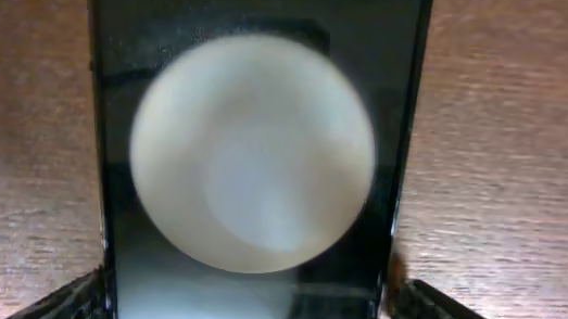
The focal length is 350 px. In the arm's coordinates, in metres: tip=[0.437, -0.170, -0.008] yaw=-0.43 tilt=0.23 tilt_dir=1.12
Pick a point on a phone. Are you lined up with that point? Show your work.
Phone: at (199, 315)
Where the gripper would land: (257, 292)
Error right in the image: about -0.016 m
Error up in the image: about -0.008 m
Image right, in the arm's axes = (cos(yaw), sin(yaw)) = (cos(-0.43), sin(-0.43)) = (0.909, -0.417)
Image up, in the arm's axes = (-sin(yaw), cos(yaw)) = (0.417, 0.909)
Move = error right * image right + error up * image up = -0.016 * (0.909, -0.417) + (-0.008) * (0.417, 0.909) = (-0.018, -0.001) m
Target = tip + move = (0.437, -0.170) + (-0.018, -0.001) = (0.419, -0.171) m
Distance to move = sqrt((-0.018)^2 + (-0.001)^2) = 0.018 m
Lined up (within 0.02 m)? 0.018 < 0.02, so yes
